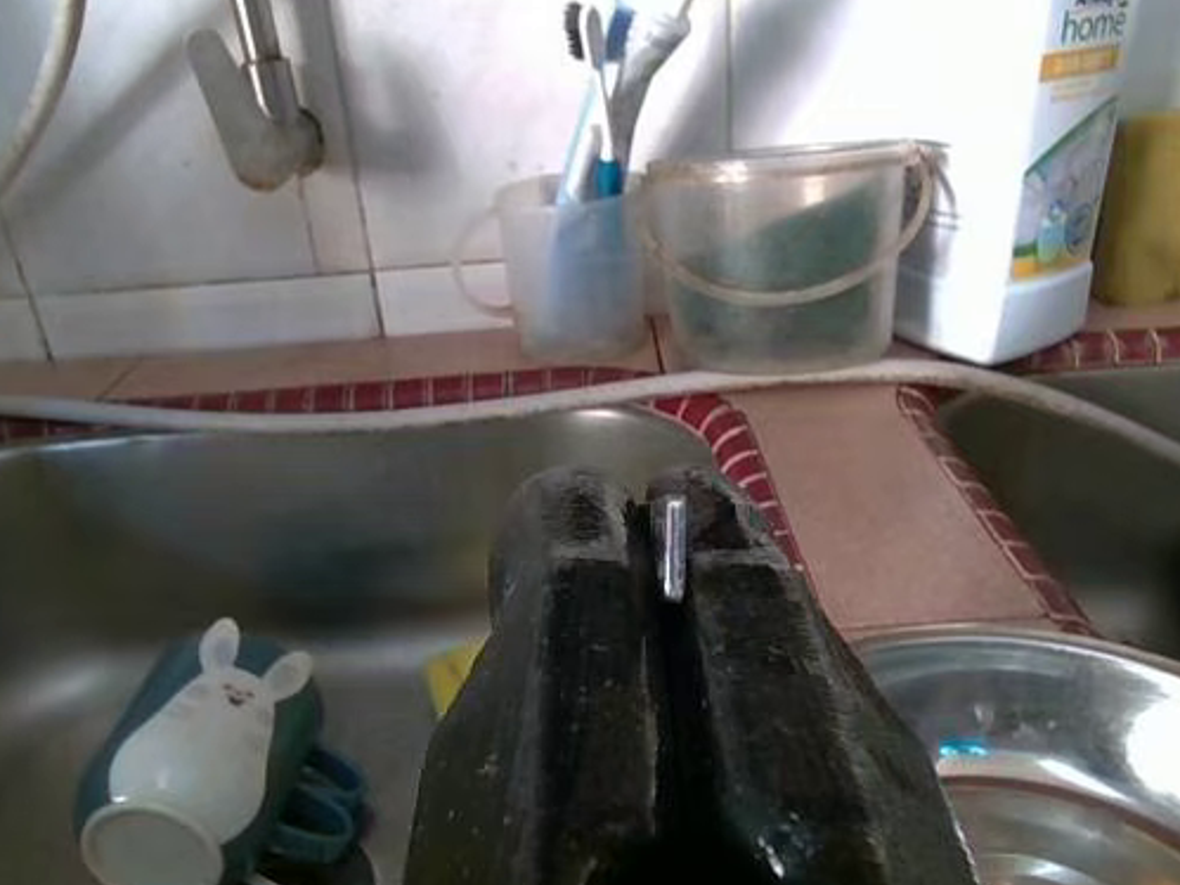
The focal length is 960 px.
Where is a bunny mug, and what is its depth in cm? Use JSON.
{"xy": [211, 777], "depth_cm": 37.2}
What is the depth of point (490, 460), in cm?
45.7
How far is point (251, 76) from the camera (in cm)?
43.4
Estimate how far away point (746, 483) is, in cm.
35.9
